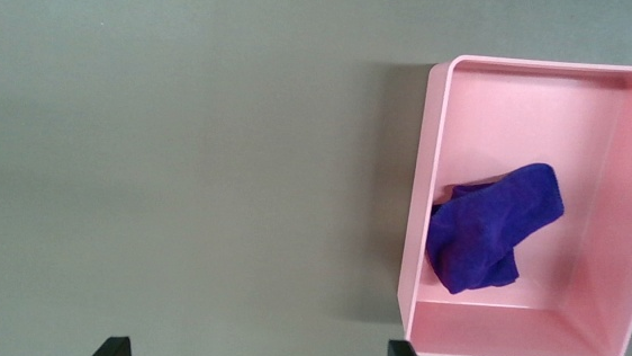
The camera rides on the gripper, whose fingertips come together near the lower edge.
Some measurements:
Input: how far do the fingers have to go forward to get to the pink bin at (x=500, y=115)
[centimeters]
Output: 34.6 centimeters
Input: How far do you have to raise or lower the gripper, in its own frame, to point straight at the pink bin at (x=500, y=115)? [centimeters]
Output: 10.7 centimeters up
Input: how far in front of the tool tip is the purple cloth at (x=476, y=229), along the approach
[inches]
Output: 13.2 inches
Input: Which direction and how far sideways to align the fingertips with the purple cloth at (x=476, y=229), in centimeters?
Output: 22.6 centimeters right
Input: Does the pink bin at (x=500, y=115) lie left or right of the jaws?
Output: Right
